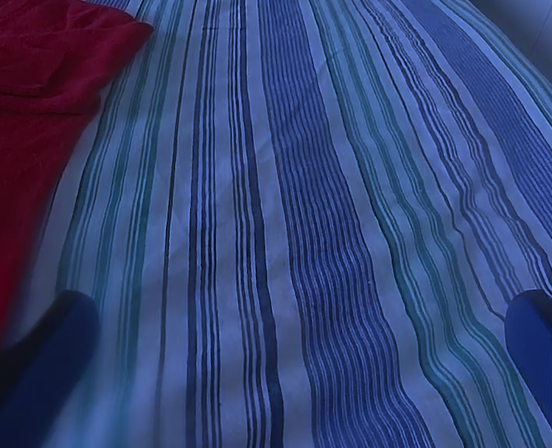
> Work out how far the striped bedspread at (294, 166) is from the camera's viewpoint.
350 millimetres
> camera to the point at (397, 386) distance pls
239 millimetres
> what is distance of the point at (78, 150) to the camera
319 millimetres
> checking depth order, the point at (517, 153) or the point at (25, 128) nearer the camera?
the point at (25, 128)
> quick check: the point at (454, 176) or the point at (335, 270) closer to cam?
the point at (335, 270)
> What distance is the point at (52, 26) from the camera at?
417 millimetres
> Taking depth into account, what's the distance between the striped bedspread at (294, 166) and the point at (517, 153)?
206 millimetres
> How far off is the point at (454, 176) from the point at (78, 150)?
289 millimetres
